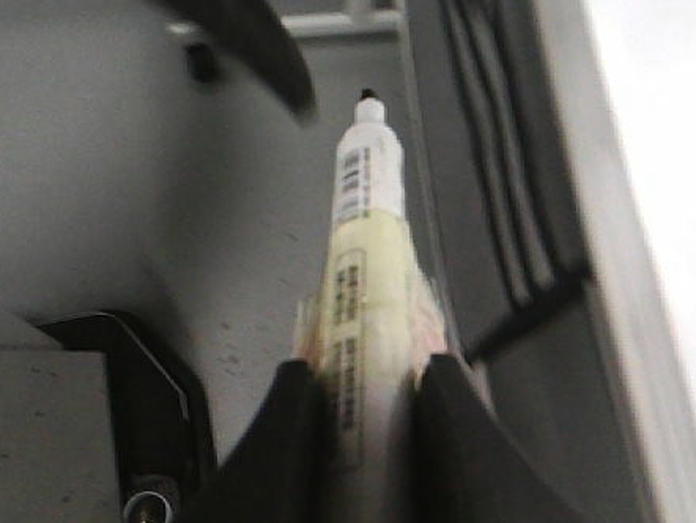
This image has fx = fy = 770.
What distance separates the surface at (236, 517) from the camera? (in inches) approximately 3.0 inches
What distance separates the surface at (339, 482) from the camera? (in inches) approximately 3.8 inches
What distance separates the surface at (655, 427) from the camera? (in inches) approximately 9.9 inches
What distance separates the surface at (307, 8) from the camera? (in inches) approximately 47.4 inches
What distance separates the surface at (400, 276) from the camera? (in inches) approximately 5.0 inches
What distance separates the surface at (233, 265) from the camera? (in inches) approximately 43.9 inches
